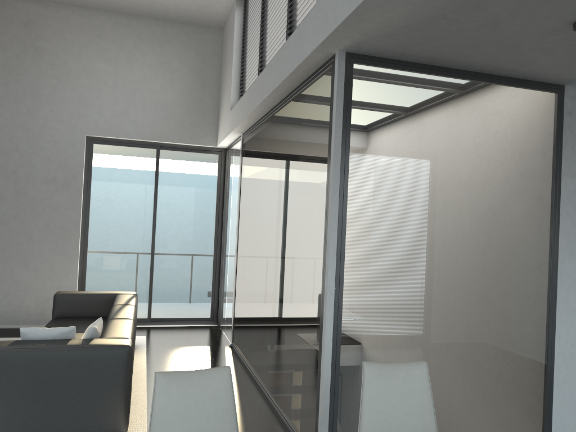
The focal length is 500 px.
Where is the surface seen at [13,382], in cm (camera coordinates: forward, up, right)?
(332, -111, -182)

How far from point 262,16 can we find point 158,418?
4.51 meters

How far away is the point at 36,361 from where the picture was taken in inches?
132

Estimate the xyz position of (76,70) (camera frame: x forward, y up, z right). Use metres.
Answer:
(7.00, 2.05, -2.96)

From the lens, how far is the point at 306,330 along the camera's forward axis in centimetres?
355

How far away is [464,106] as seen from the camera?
11.4 feet

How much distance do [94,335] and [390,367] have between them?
2.39 metres

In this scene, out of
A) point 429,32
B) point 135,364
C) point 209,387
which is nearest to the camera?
point 209,387

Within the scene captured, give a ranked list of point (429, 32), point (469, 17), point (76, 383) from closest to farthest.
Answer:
point (469, 17)
point (429, 32)
point (76, 383)

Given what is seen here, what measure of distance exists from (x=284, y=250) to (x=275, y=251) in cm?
28

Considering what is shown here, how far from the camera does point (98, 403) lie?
346 centimetres

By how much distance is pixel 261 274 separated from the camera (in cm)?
497

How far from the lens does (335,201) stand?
319 centimetres

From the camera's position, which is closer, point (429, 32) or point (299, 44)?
point (429, 32)

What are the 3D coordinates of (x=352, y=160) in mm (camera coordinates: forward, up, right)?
(3230, 362, 421)

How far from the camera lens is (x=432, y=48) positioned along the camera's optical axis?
307 centimetres

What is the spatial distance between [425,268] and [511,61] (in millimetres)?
1459

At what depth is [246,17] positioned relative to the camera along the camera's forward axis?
6.33 meters

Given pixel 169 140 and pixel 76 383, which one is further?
pixel 169 140

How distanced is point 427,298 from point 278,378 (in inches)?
60.4

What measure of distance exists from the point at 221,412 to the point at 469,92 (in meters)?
2.69

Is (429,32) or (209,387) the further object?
(429,32)

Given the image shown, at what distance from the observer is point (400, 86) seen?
3.33 meters
